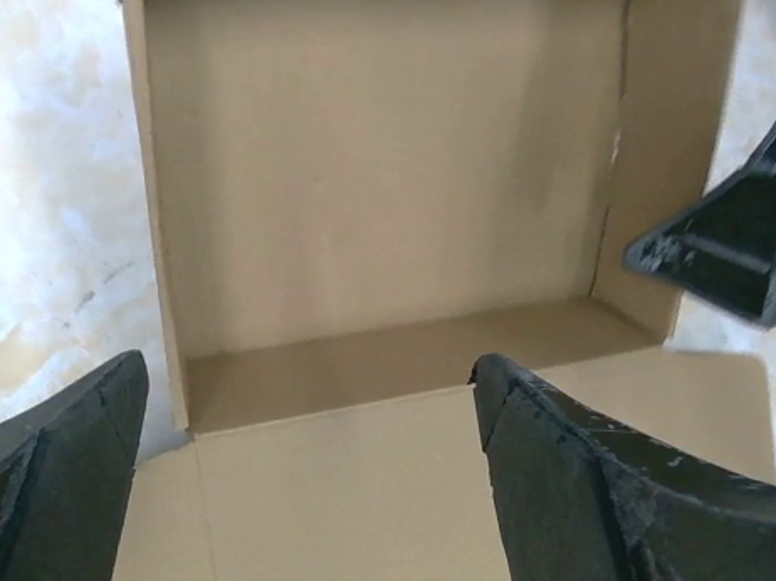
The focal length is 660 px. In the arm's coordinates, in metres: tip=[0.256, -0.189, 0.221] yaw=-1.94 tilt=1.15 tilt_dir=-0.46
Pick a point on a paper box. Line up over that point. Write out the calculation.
Paper box: pixel (412, 151)
Where the gripper would land: (258, 420)
Gap right in the picture ≈ 0.075 m
Gap up in the picture ≈ 0.135 m
Picture right, in the arm's axes = (cos(yaw), sin(yaw)) = (cos(-1.94), sin(-1.94)) = (-0.361, -0.933)
Picture up, in the arm's axes = (-sin(yaw), cos(yaw)) = (0.933, -0.361)
Move = gap right * picture right + gap up * picture up = 0.075 * (-0.361, -0.933) + 0.135 * (0.933, -0.361) = (0.099, -0.119) m
Goal = tip + move = (0.256, -0.189) + (0.099, -0.119) = (0.355, -0.308) m
Length of the move = sqrt(0.099^2 + (-0.119)^2) = 0.155 m
Lined up already (within 0.02 m)? 0.155 >= 0.02, so no
